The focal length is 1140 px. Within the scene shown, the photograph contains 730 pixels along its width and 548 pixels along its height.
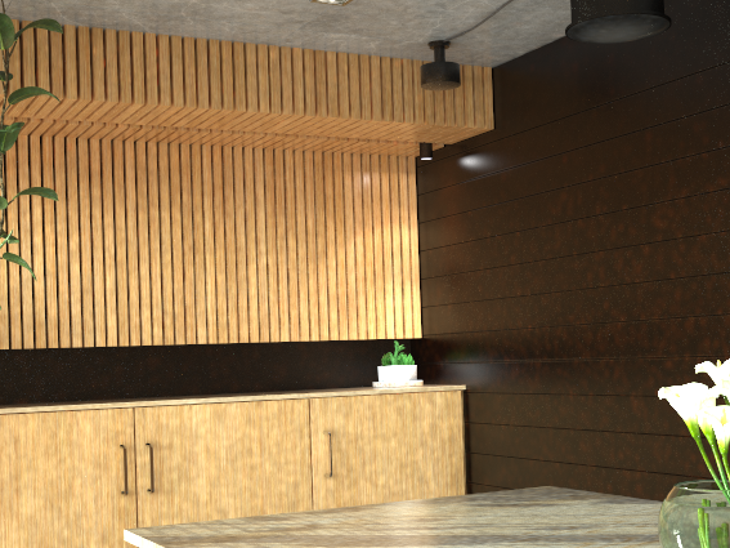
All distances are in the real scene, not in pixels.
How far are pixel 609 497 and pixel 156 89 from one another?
3.94 meters

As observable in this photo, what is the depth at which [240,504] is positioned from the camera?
752cm

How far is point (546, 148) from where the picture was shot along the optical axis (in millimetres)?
7480

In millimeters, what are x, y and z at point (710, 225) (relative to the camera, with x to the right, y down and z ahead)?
(1856, -262, 6138)

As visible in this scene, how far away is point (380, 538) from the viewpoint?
3541mm

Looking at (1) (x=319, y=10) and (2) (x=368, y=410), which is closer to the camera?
(1) (x=319, y=10)

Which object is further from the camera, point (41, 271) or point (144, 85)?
point (41, 271)

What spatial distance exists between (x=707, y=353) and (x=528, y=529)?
2.89 metres

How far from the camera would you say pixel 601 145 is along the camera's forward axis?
697cm

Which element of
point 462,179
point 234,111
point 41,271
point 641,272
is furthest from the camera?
point 462,179

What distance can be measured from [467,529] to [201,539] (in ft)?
2.83

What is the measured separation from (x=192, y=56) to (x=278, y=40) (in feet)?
1.81

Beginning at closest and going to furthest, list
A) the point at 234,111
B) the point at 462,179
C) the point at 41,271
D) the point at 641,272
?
the point at 641,272 < the point at 234,111 < the point at 41,271 < the point at 462,179

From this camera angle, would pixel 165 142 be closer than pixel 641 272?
No

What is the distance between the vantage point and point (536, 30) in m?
7.18

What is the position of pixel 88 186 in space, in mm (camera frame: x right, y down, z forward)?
(-1889, -595, 7863)

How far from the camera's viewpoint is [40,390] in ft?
25.6

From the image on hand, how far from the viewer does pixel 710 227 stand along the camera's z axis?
20.1 ft

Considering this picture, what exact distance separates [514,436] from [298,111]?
2.63 meters

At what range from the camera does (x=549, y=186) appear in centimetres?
745

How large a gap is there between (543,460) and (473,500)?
3233 millimetres

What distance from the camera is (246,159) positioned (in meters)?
8.41

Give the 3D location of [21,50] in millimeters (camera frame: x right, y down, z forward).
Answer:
(-1981, -1281, 6686)
